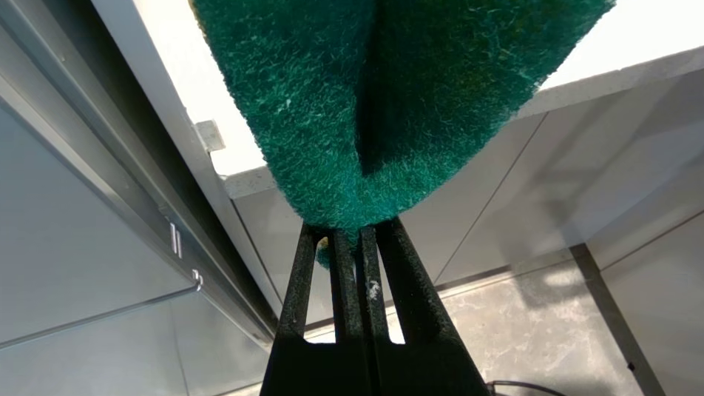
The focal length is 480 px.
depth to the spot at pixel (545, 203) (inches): 30.5
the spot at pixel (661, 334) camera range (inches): 38.0
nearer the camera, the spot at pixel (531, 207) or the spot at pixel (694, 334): spot at pixel (531, 207)
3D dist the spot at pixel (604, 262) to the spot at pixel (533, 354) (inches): 9.8
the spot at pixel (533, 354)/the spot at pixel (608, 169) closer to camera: spot at pixel (608, 169)
